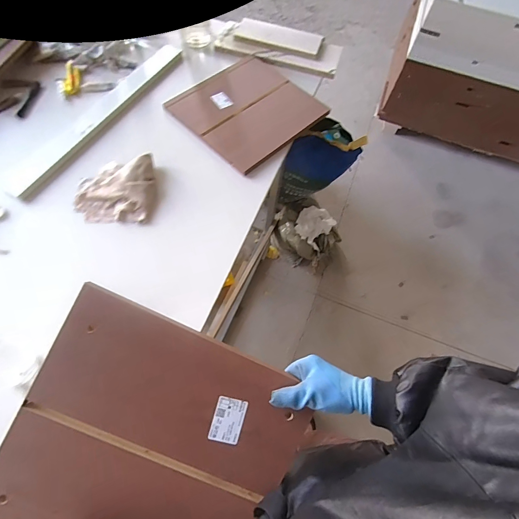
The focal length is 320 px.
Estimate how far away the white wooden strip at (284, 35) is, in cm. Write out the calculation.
Opposite edges: (235, 27), (320, 48)
True size: about 29.2 cm
Size in pixels = sqrt((320 - 235)^2 + (48 - 27)^2) = 88 px
Depth = focal length * true size / size in pixels = 320 * 29.2 / 88 = 106.2 cm
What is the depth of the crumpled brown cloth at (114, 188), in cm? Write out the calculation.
Opposite edges: (75, 194), (156, 194)
True size: about 19.8 cm
Size in pixels = 156 - 75 = 81 px
Depth = focal length * true size / size in pixels = 320 * 19.8 / 81 = 78.2 cm
